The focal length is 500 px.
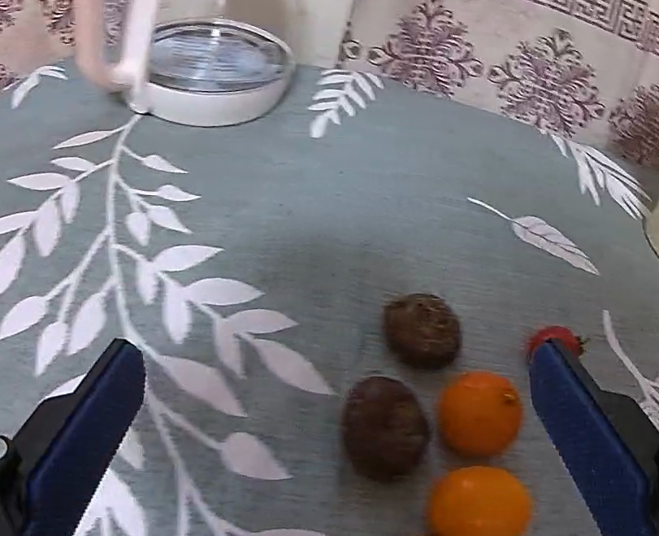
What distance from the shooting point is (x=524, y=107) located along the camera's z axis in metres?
0.54

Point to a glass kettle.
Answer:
[217,0]

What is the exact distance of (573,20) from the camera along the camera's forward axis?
0.46 meters

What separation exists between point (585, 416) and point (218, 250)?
22.0 centimetres

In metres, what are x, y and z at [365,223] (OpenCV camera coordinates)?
(0.023, -0.028, 0.319)

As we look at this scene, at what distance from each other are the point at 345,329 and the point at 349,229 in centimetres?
7.9

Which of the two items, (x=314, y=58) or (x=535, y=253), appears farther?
(x=314, y=58)

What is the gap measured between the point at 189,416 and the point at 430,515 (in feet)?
0.34

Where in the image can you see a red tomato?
(552,333)

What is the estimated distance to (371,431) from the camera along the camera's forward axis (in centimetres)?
18.9

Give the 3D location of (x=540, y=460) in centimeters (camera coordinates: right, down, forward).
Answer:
(10.1, 9.6, 21.6)

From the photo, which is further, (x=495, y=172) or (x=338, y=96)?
(x=338, y=96)

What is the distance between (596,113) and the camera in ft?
1.68

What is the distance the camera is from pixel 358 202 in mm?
334

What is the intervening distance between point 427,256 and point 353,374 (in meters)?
0.10

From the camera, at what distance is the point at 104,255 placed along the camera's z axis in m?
0.25

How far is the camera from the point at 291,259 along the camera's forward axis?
0.920 feet

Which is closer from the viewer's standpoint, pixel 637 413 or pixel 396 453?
pixel 637 413

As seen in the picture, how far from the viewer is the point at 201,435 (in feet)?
0.64
